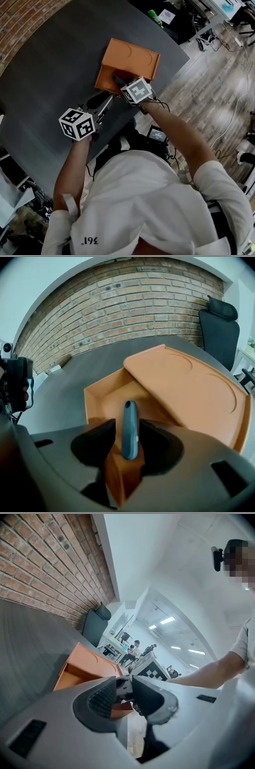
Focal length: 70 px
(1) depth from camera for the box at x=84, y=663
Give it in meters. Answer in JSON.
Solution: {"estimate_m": 0.232}
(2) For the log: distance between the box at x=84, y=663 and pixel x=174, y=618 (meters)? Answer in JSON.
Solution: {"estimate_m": 3.452}
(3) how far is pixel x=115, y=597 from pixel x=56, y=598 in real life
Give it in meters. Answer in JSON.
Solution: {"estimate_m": 0.985}
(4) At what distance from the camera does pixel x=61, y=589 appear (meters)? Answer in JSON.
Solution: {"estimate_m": 0.371}
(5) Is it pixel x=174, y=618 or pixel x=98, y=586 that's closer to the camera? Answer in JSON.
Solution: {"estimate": "pixel x=98, y=586"}
